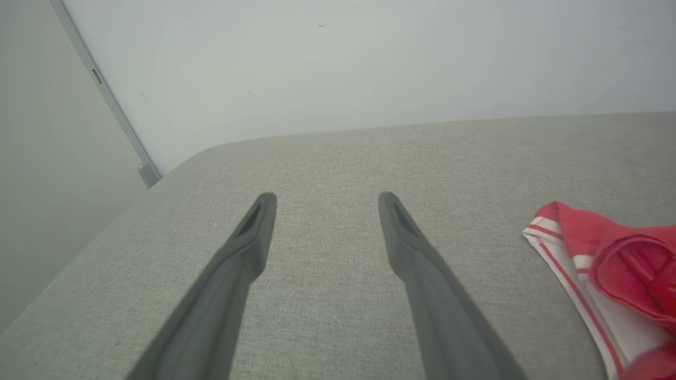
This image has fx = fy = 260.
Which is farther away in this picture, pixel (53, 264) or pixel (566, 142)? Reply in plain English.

Measured from the camera, the farther of pixel (53, 264) and pixel (566, 142) is pixel (53, 264).

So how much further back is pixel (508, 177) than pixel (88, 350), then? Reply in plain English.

The additional distance from the camera to pixel (508, 177), beyond pixel (88, 350), is 3.2 inches.

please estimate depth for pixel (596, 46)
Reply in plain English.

Looking through the camera, pixel (596, 46) is about 19.4 inches away.

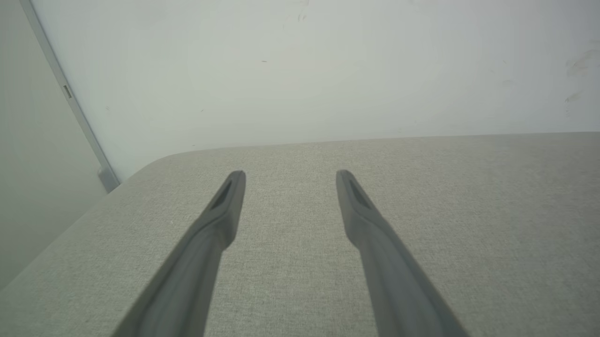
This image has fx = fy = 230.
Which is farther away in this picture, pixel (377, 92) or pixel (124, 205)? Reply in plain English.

Measured from the camera, the farther of pixel (377, 92) and pixel (124, 205) is pixel (377, 92).

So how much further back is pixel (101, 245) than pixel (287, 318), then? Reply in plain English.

The additional distance from the camera to pixel (101, 245), beyond pixel (287, 318), is 3.7 inches.

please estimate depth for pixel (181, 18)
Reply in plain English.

Looking through the camera, pixel (181, 18) is about 22.6 inches away.

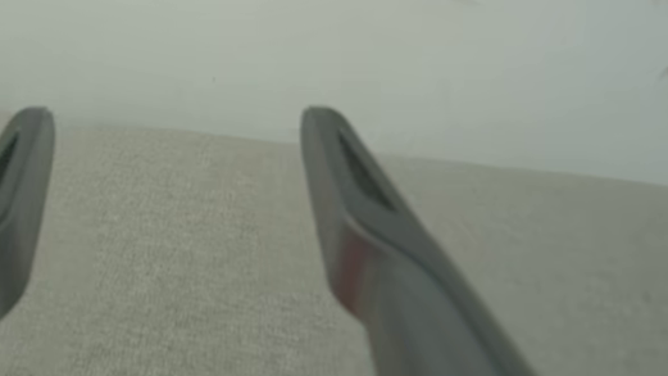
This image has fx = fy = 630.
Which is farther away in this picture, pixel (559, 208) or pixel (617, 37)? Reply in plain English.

Measured from the camera, the farther of pixel (559, 208) and pixel (617, 37) is pixel (617, 37).

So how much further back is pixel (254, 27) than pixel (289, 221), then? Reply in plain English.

The additional distance from the camera to pixel (254, 27), beyond pixel (289, 221), is 9.2 inches.

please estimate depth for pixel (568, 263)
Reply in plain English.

Looking through the camera, pixel (568, 263) is about 15.8 inches away.

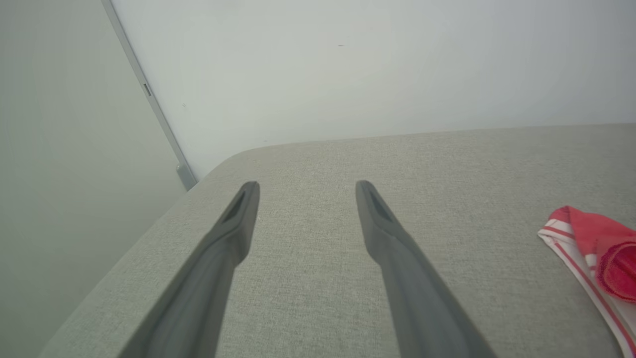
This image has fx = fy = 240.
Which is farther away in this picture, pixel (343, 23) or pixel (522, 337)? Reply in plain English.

Measured from the camera, the farther of pixel (343, 23) and pixel (522, 337) is pixel (343, 23).

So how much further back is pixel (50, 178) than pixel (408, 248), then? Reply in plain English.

The additional distance from the camera to pixel (50, 178), beyond pixel (408, 248), is 17.6 inches.

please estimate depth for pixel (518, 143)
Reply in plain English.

Looking through the camera, pixel (518, 143) is about 14.1 inches away.

